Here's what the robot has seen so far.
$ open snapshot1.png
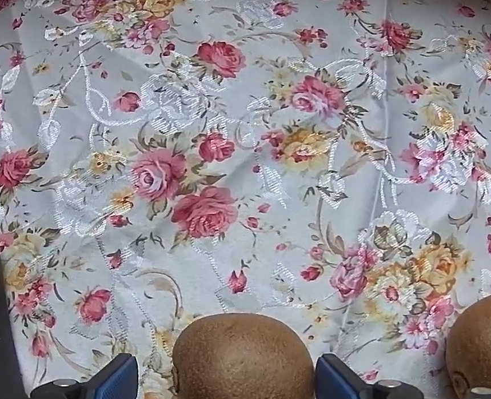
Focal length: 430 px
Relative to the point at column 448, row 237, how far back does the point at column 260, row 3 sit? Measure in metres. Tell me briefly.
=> Approximately 0.045 m.
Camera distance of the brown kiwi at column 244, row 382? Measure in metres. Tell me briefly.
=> That's 0.134 m.
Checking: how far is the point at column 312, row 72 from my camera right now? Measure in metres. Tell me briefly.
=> Estimated at 0.224 m.
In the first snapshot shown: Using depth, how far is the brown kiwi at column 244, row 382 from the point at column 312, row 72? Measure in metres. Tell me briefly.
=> 0.163 m
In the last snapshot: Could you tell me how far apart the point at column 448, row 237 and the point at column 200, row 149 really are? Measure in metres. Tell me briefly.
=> Estimated: 0.129 m.
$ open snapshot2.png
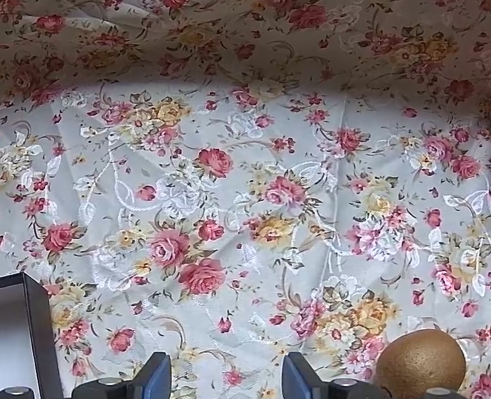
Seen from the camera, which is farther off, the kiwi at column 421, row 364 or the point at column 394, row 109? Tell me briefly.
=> The point at column 394, row 109 is further.
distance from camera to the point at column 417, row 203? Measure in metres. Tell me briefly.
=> Maybe 0.309 m.
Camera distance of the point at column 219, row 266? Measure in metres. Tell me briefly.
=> That's 0.276 m.
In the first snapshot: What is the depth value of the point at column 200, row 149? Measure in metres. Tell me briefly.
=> That's 0.204 m.
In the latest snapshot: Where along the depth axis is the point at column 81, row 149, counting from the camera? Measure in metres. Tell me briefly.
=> The point at column 81, row 149 sits about 0.318 m away.
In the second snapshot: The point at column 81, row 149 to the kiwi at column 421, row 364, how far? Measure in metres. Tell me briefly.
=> Somewhere around 0.283 m.
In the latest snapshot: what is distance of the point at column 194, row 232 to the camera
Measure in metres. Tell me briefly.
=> 0.284 m from the camera.
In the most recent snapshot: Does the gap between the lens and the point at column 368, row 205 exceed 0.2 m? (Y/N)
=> Y
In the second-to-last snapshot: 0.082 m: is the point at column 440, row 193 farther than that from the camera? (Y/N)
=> Y
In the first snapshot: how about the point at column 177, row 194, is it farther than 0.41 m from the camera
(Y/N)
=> N
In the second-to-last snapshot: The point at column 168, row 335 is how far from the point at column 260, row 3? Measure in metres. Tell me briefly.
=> Around 0.193 m.
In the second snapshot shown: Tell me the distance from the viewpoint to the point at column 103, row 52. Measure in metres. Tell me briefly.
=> It's roughly 0.348 m from the lens.
